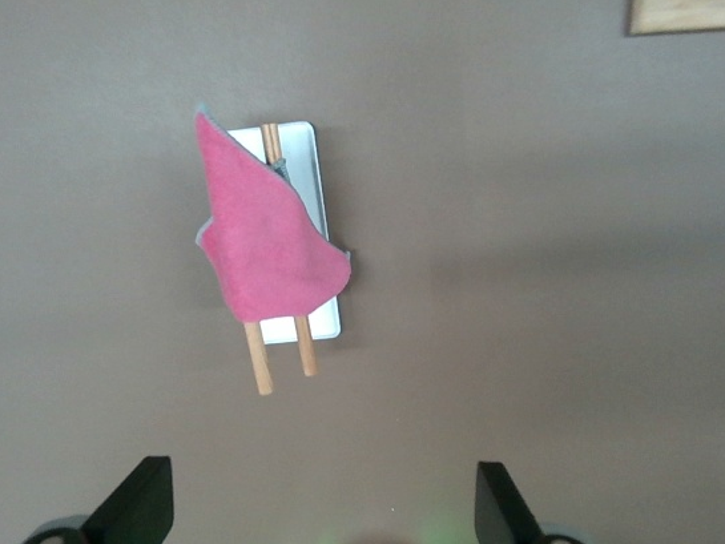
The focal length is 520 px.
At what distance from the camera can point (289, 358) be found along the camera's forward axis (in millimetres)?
614

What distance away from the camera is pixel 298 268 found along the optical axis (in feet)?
1.552

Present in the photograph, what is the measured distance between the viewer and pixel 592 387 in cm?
61.6

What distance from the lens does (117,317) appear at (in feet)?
1.979

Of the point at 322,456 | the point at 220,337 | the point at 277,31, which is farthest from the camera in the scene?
the point at 322,456

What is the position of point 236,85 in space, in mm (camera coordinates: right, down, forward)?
(-129, -190, 532)

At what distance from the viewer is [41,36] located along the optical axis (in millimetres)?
522

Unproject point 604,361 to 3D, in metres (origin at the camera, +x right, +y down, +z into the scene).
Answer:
(0.287, 0.106, 0.606)

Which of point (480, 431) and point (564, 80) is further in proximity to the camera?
point (480, 431)

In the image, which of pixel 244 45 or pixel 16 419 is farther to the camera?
pixel 16 419

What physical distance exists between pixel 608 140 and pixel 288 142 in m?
0.332

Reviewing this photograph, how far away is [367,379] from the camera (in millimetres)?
619

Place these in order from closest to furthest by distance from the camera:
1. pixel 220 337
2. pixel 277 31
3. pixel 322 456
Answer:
pixel 277 31 < pixel 220 337 < pixel 322 456

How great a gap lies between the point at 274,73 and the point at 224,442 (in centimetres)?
44.4

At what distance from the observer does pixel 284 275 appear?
0.467 meters

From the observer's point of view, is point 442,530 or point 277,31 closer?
point 277,31

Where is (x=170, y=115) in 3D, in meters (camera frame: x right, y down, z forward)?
(-0.200, -0.163, 0.540)

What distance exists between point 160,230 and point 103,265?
0.082 meters

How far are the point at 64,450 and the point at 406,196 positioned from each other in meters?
0.547

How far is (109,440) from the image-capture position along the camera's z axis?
0.651 meters

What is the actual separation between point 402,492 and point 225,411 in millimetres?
253

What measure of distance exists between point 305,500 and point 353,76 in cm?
52.6

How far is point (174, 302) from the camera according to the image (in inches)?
23.51
